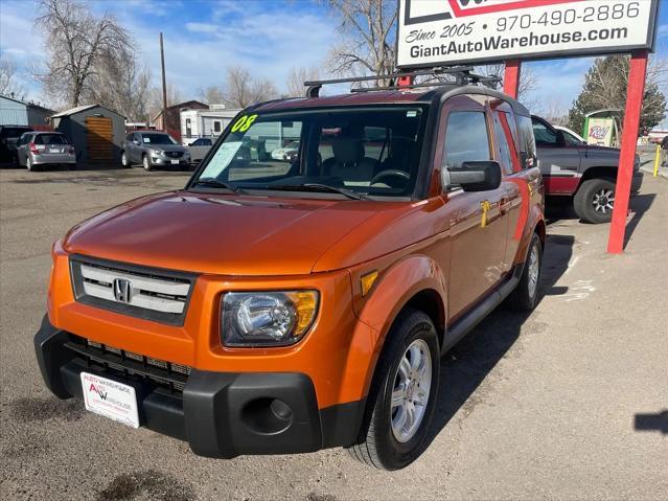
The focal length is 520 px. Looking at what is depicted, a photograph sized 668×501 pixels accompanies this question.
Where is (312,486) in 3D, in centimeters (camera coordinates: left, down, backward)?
(11, 116, -253)

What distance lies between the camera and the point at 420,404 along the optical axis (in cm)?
278

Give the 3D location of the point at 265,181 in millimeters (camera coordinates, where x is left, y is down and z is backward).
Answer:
(432, -432, -3235)

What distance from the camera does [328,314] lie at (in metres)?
2.01

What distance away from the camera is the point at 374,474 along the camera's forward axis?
2.62 meters

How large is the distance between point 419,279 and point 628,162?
19.1ft

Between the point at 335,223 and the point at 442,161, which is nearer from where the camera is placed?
the point at 335,223

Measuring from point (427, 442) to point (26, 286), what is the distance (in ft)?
15.7

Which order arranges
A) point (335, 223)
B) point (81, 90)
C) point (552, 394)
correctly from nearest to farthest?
point (335, 223) → point (552, 394) → point (81, 90)

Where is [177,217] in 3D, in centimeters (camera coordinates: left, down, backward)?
(78, -17, -256)

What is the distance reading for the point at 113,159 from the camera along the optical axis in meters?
27.7

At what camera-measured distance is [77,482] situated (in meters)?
2.53

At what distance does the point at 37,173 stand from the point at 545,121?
19032 millimetres

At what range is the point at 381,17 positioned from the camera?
1185 inches

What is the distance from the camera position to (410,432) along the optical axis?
2.68 meters

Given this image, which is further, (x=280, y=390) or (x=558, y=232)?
(x=558, y=232)

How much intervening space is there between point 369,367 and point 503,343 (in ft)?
8.28

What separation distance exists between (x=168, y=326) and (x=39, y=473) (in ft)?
4.05

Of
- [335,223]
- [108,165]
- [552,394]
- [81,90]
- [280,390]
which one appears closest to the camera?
[280,390]

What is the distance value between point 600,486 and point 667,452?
569 mm

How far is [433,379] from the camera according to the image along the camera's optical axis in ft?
9.25

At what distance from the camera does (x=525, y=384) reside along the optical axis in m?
3.60

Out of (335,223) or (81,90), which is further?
(81,90)
